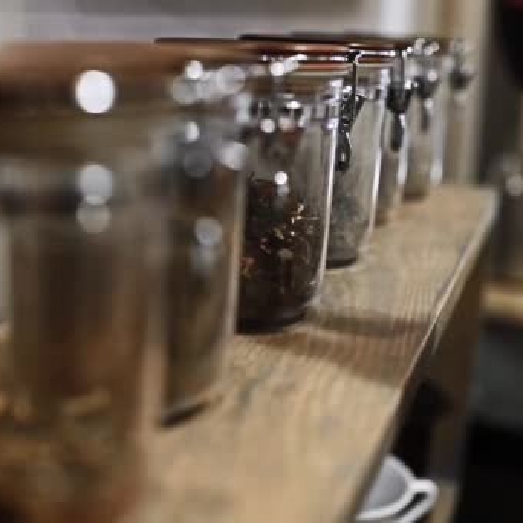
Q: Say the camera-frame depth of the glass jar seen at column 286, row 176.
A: approximately 76.6 centimeters
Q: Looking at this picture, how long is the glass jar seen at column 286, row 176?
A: approximately 16.0 centimeters
